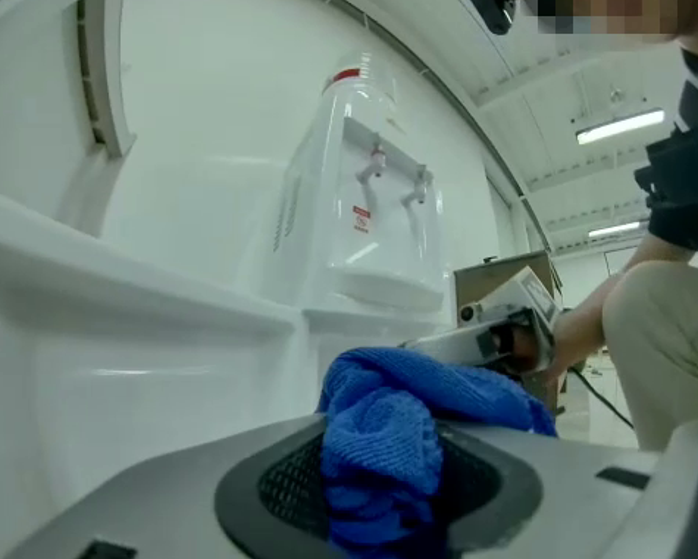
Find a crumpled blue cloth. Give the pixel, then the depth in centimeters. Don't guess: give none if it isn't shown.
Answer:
(381, 456), 6.2 cm
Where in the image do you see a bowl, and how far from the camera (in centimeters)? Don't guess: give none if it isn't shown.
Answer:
none
